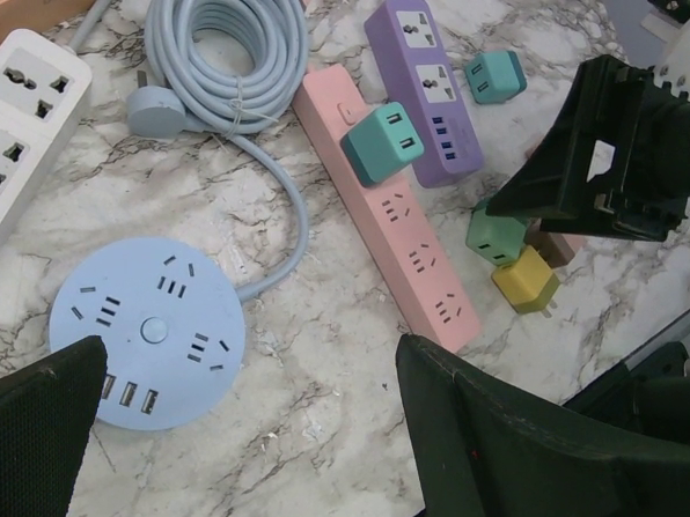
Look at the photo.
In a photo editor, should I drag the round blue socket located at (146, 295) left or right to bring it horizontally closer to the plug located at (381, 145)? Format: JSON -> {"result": "right"}
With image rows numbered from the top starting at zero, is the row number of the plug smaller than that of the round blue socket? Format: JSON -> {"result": "yes"}
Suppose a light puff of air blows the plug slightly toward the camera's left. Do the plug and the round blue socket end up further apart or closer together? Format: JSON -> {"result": "closer together"}
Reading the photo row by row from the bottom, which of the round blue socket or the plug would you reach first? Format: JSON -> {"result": "the round blue socket"}
